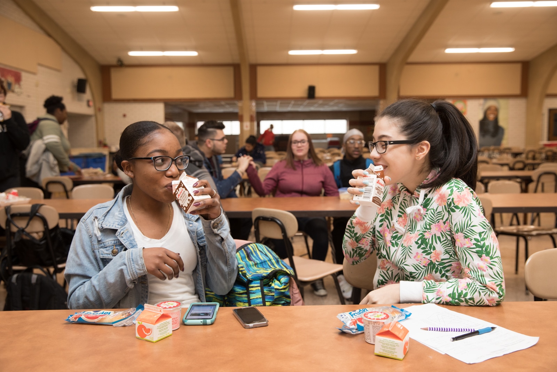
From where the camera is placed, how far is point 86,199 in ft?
12.7

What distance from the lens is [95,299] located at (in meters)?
1.34

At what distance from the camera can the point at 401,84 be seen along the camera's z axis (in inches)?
530

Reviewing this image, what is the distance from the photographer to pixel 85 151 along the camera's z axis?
11.0 metres

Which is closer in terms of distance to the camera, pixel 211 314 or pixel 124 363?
pixel 124 363

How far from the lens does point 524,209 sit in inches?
122

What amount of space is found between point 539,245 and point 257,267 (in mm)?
4345

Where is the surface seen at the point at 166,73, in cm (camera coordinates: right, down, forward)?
(-364, -364, 1343)

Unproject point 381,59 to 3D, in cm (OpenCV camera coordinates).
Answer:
(326, -399, 1311)

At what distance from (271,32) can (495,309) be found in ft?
34.9

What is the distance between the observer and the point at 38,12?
32.2 ft

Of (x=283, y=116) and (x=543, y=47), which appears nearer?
(x=543, y=47)

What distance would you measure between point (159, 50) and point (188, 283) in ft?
38.7

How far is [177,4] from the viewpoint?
364 inches

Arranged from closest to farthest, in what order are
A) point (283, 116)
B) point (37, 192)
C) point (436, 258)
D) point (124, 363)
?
1. point (124, 363)
2. point (436, 258)
3. point (37, 192)
4. point (283, 116)

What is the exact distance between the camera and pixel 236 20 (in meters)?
9.87

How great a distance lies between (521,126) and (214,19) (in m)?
10.6

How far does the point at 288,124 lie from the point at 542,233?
19723 millimetres

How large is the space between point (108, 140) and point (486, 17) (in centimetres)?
1140

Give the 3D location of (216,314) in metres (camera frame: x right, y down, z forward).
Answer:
(-0.18, 0.37, 1.19)

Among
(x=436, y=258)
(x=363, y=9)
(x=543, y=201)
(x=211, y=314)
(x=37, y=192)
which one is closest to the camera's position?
(x=211, y=314)

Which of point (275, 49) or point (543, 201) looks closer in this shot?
point (543, 201)

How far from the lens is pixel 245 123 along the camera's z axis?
13406mm
